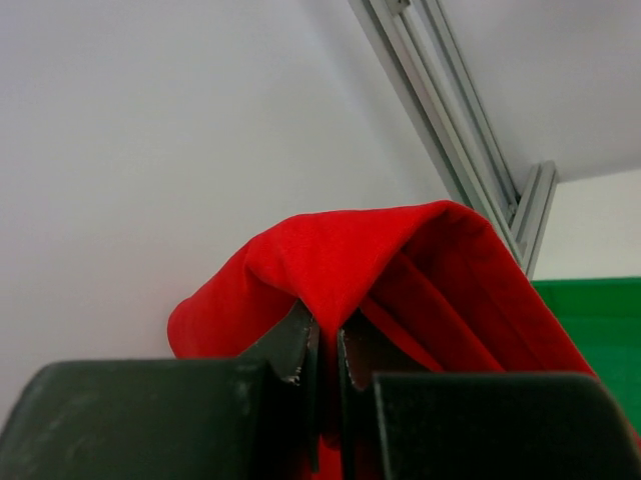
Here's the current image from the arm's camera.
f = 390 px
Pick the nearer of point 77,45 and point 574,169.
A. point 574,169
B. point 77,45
B. point 77,45

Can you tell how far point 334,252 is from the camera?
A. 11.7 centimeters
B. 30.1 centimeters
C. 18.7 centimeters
A. 11.7 centimeters

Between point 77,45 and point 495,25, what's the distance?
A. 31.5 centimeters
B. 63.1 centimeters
B. 63.1 centimeters

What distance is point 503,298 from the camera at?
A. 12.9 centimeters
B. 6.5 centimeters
A. 12.9 centimeters

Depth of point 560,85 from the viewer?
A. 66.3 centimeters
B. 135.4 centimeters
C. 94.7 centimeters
A. 66.3 centimeters

